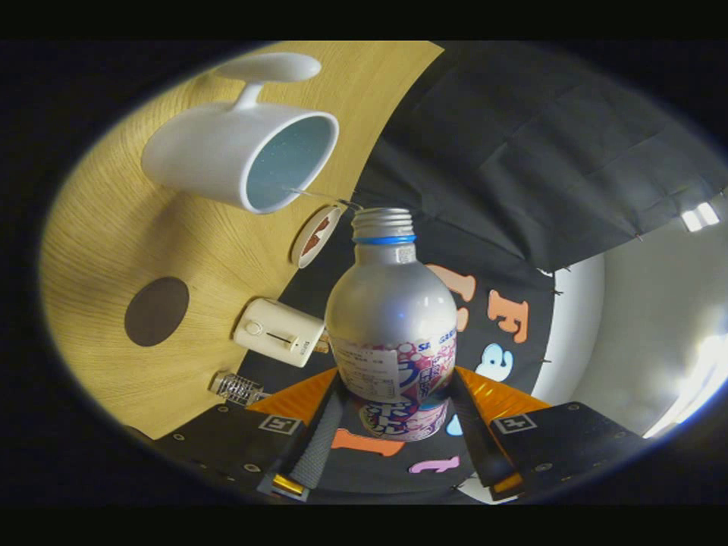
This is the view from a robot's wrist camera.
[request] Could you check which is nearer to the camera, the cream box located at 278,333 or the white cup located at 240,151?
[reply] The white cup is nearer.
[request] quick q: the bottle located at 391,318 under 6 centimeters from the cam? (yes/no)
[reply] No
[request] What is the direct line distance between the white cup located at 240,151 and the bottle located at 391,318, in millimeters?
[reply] About 113 millimeters apart.
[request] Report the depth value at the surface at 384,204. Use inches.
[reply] 41.5 inches from the camera.
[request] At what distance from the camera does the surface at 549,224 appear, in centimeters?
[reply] It's roughly 80.3 centimeters from the lens.
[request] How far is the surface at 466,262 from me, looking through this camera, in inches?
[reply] The depth is 41.8 inches.
